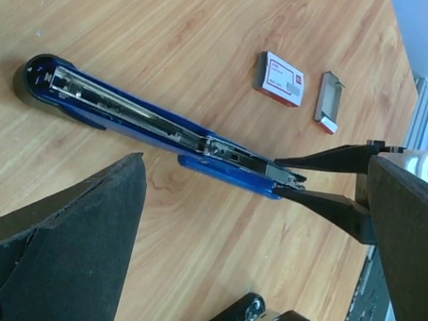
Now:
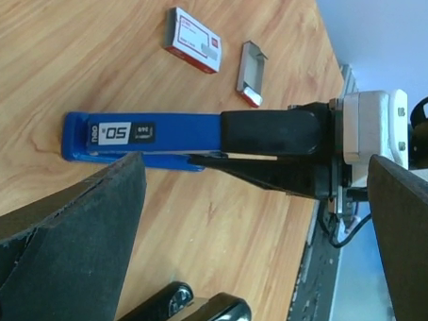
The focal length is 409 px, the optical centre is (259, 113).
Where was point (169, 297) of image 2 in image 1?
[245, 307]
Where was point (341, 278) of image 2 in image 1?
hidden
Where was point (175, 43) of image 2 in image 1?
[265, 85]
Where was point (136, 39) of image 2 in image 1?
[232, 83]
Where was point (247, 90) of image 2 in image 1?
[324, 119]
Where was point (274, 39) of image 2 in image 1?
[352, 64]
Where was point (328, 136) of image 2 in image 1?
hidden
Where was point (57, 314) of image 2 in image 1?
on the gripper
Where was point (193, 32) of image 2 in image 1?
[280, 73]
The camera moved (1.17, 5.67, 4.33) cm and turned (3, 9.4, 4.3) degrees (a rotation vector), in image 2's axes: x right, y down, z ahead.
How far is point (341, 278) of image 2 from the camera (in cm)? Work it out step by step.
Same point in image 1: hidden, so can't triangulate
Depth ≈ 66.6 cm
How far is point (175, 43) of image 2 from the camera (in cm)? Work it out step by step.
Same point in image 1: (265, 85)
Lens distortion: small
With the camera's turn undone = (265, 85) rotated by (-3, -9.4, -4.3) degrees = (196, 108)
Parallax in y = 108 - 43 = 65 px
Pixels from centre = 108 - 113 = -5 px
Depth = (focal length × move down - pixels from centre × move ahead) / parallax = (409 × 5.67 - (-5) × 4.33) / 65 = (2319.03 - (-21.65)) / 65 = 2340.68 / 65 = 36.0 cm
